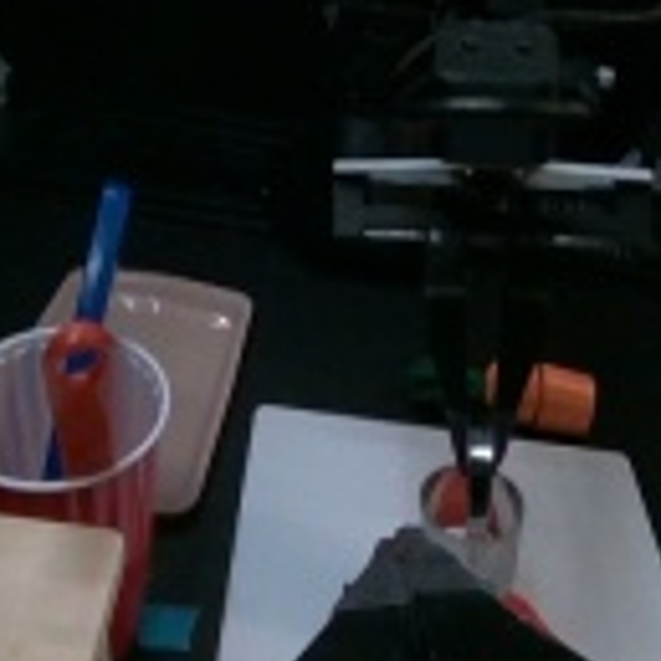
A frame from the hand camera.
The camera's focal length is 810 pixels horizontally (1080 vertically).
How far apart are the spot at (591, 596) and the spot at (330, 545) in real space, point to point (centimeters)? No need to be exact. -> 16cm
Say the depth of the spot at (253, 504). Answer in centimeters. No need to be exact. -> 50cm
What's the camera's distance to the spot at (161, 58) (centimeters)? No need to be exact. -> 90cm
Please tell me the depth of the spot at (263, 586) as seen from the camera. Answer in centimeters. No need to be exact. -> 45cm
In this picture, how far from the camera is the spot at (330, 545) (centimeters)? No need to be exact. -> 48cm
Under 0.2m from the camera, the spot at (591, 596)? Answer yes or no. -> No
